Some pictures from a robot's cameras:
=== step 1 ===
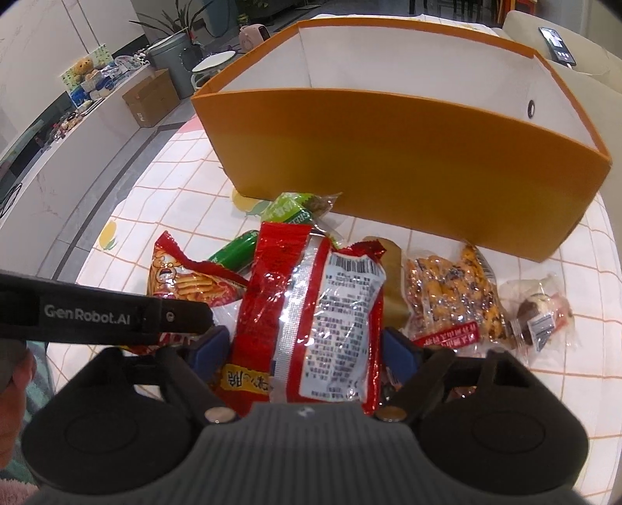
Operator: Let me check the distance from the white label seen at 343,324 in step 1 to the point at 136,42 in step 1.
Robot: It's about 2.249 meters.
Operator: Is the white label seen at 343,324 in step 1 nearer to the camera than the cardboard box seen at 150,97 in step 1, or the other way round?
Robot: Pretty sure it's the white label.
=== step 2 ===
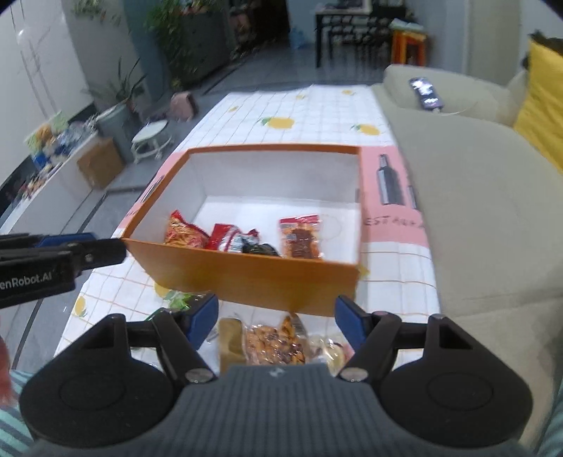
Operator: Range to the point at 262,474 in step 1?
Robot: It's roughly 0.039 meters from the lens.
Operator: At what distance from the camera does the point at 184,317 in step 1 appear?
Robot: Somewhere near 0.138 meters.
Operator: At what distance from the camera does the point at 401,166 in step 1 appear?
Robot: Depth: 0.174 meters.
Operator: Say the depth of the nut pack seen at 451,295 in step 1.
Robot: Around 0.168 meters.
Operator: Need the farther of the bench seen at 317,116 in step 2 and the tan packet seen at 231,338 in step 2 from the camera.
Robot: The bench is the farther one.
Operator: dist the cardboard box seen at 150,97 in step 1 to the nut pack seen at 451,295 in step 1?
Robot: It comes to 1.694 meters.
